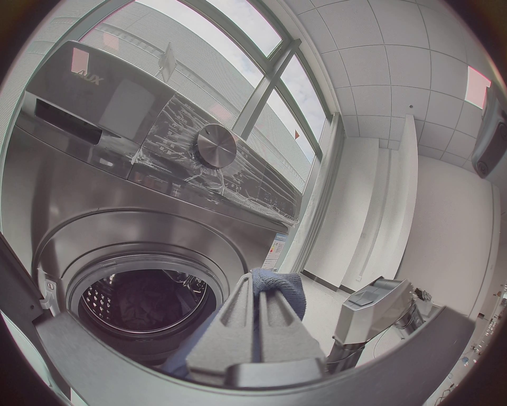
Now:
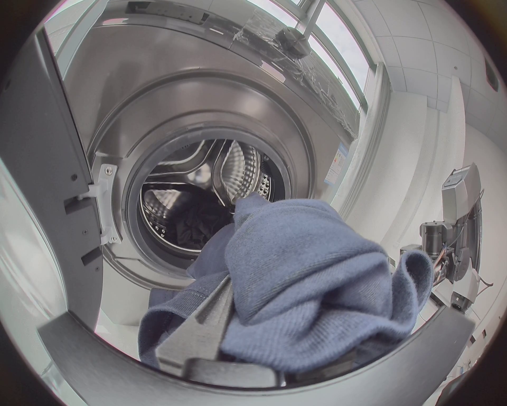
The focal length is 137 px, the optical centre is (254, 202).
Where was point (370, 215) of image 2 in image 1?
[329, 256]
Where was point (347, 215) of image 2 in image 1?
[305, 261]
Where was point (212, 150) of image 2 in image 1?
hidden
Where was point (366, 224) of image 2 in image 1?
[326, 265]
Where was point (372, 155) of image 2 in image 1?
[326, 201]
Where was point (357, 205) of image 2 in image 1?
[316, 248]
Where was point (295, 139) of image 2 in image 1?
[219, 249]
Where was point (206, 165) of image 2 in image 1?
hidden
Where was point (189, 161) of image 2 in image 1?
hidden
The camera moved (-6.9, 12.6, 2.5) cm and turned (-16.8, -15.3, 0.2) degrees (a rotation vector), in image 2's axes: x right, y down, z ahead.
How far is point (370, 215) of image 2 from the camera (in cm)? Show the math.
In image 1: (329, 256)
Lens distortion: too large to triangulate
Depth by eye ≈ 178.3 cm
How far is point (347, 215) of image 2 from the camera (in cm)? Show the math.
In image 1: (305, 261)
Lens distortion: too large to triangulate
Depth by eye ≈ 194.0 cm
